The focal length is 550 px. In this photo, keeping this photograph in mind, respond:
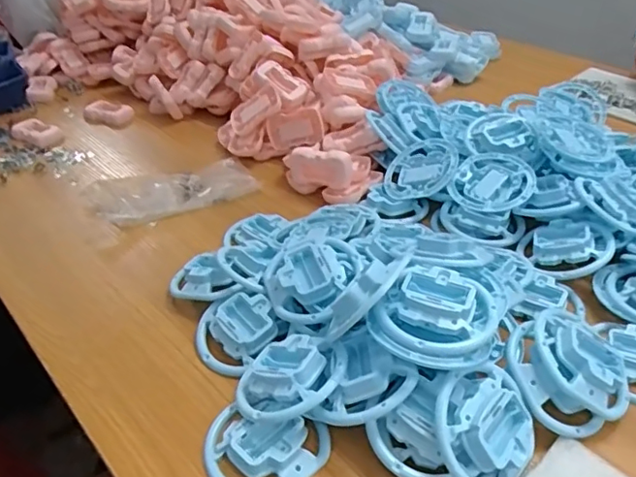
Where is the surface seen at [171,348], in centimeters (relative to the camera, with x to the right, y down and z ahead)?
(-15.1, 11.3, 56.7)

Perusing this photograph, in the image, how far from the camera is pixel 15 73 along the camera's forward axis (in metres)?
1.064

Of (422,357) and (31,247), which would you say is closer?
(422,357)

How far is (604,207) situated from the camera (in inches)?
24.81

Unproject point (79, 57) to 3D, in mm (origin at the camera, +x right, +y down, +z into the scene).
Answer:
(-489, -370, 1128)

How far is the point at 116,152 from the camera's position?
90.4 cm

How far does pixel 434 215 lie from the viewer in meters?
0.730

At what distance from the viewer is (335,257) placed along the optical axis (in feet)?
1.843

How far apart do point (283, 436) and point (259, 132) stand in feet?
1.717

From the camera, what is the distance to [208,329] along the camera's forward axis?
556 mm

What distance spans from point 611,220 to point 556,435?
278 mm

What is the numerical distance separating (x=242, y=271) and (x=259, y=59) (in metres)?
0.462

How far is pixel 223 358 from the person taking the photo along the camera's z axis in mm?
538

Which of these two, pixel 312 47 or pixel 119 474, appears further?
pixel 312 47

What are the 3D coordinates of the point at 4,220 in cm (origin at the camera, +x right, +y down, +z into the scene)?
(-41.1, -2.4, 72.4)

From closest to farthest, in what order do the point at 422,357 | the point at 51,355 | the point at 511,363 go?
1. the point at 422,357
2. the point at 511,363
3. the point at 51,355

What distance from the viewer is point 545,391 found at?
466 millimetres

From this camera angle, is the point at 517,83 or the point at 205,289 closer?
the point at 205,289

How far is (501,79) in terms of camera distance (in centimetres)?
111.8

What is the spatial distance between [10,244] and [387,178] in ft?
1.622

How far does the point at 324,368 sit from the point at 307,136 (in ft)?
1.508

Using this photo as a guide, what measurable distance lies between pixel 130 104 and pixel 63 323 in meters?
0.555

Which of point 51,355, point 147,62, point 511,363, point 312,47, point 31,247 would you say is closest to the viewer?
point 511,363
